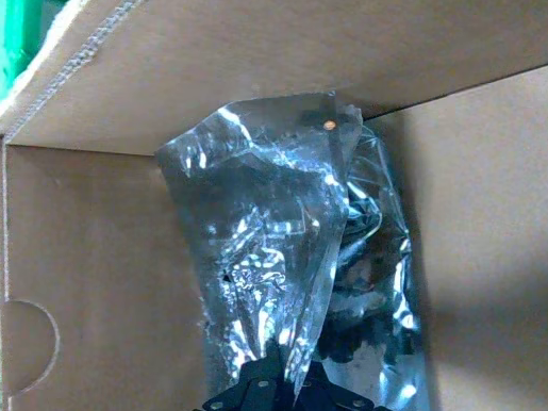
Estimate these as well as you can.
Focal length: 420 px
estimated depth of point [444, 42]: 0.136 metres
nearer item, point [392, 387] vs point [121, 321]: point [392, 387]
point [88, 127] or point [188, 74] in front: point [188, 74]
